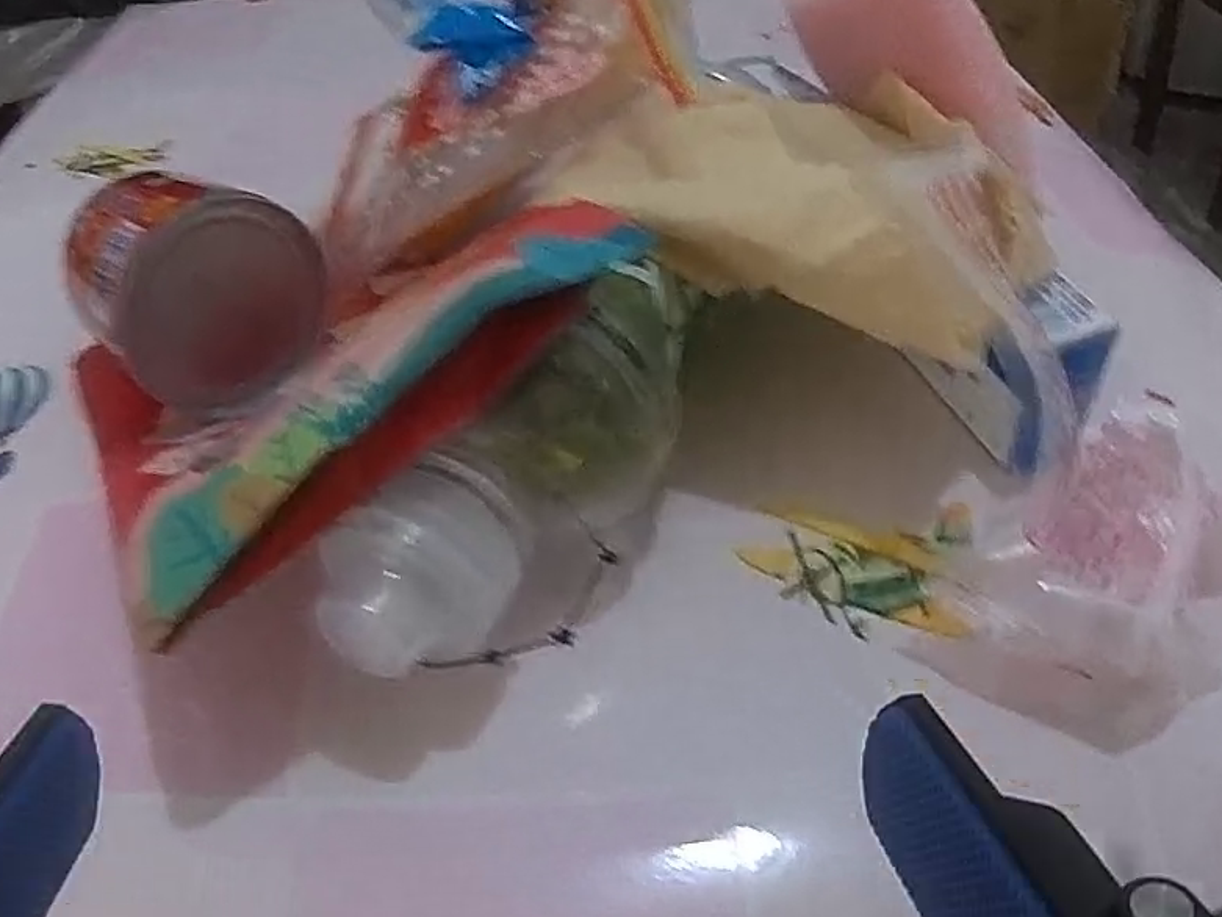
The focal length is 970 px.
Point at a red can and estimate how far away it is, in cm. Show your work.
Pixel: (196, 282)
Edge pixels: (114, 350), (278, 207)
Span in the image = sqrt((278 - 114)^2 + (350 - 207)^2) = 218 px
True span ≈ 5.9 cm
Distance = focal length * true span / span in the image = 970 * 5.9 / 218 = 26.3 cm
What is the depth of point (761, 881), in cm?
17.6
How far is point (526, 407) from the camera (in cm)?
20.7
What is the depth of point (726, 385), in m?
0.29
